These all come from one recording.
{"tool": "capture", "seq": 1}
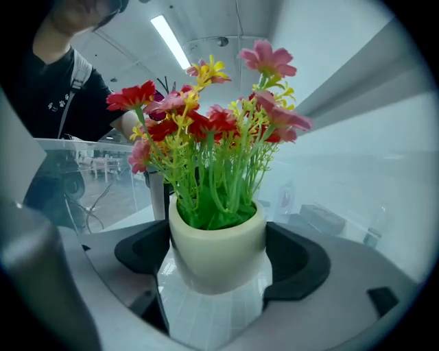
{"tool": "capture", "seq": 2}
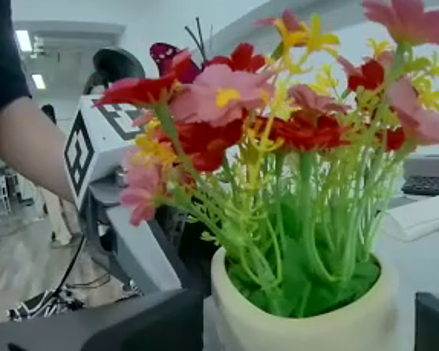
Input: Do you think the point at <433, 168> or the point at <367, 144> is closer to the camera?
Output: The point at <367, 144>
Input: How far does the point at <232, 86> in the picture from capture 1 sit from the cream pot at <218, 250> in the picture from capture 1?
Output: Approx. 3.66m
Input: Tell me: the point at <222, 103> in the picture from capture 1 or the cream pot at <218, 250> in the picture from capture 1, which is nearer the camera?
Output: The cream pot at <218, 250> in the picture from capture 1
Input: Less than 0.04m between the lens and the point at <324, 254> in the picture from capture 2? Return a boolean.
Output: False
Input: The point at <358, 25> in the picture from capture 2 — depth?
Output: Approx. 0.68m
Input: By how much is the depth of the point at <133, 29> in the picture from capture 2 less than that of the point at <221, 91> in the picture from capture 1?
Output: 0.41m
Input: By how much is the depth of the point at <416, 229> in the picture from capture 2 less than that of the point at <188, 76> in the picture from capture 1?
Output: 2.14m
